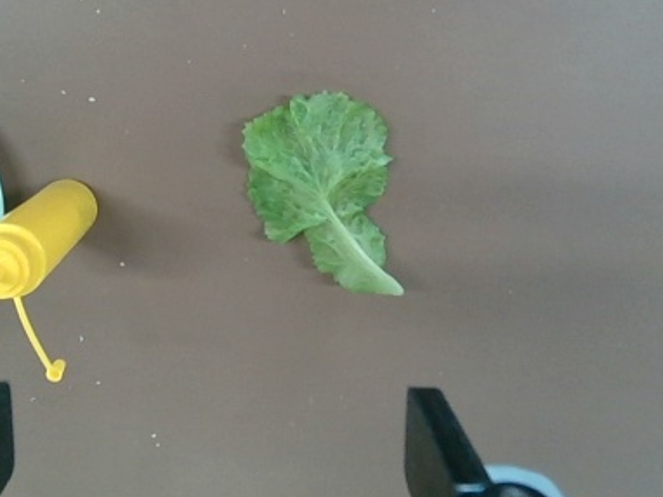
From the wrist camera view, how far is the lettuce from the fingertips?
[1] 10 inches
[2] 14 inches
2
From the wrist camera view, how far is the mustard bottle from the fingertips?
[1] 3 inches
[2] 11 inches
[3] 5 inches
2
